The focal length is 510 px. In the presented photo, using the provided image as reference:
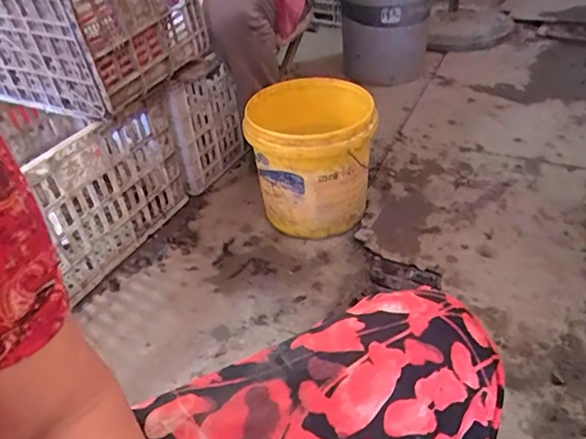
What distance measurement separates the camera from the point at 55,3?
80.7 centimetres

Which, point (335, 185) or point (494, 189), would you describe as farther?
point (494, 189)

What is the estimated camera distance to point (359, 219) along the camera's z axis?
3.875 ft

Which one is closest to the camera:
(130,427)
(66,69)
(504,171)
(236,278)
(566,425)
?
(130,427)

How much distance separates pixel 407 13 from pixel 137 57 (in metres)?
1.107

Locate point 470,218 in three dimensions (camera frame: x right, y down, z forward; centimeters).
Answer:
(40.0, -0.2, 115.2)

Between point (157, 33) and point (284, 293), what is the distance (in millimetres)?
573

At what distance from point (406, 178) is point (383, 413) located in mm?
1034

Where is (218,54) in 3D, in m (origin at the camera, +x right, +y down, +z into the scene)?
(-0.175, -0.389, 1.202)

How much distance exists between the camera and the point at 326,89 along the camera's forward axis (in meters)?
1.131

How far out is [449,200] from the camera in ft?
3.984

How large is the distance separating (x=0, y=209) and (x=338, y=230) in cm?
96.1

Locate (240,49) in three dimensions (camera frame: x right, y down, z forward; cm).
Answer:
(-12.1, -39.5, 118.5)

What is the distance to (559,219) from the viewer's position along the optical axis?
110.2 centimetres

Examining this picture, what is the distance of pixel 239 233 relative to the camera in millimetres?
1171

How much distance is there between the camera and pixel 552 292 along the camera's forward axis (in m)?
0.933

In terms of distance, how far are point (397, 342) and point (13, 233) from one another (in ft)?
0.750

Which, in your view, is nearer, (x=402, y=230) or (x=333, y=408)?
(x=333, y=408)

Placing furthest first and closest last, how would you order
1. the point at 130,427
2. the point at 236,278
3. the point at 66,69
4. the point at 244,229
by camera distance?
the point at 244,229 > the point at 236,278 > the point at 66,69 > the point at 130,427

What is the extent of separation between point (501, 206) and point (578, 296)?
324 mm

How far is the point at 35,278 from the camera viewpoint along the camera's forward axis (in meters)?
0.238

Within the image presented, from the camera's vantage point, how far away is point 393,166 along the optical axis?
4.485 feet

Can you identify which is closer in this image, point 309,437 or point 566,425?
point 309,437
